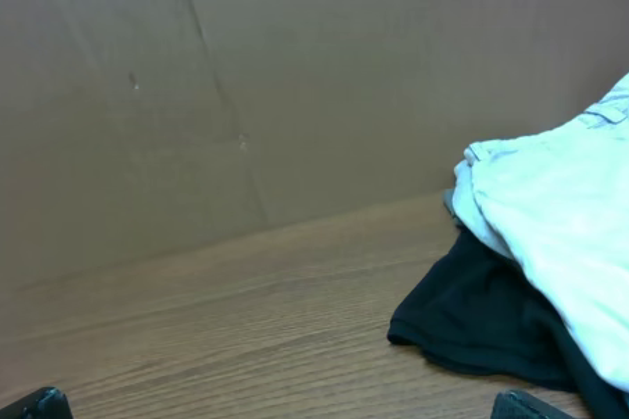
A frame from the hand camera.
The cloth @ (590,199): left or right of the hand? right
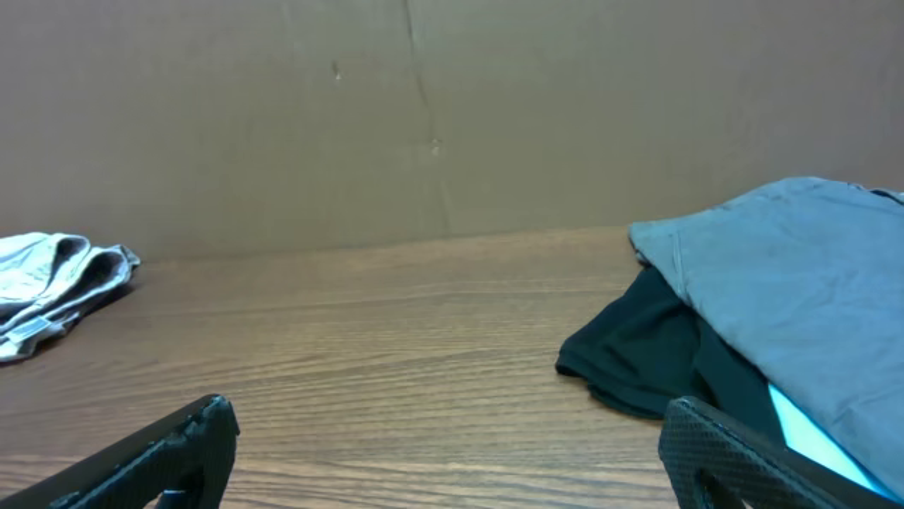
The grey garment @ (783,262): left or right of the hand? right
